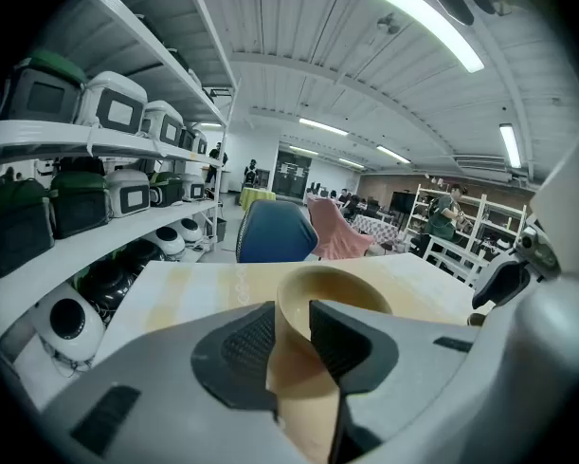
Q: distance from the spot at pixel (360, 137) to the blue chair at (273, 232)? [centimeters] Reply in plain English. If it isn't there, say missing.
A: They're about 469.0 centimetres apart.
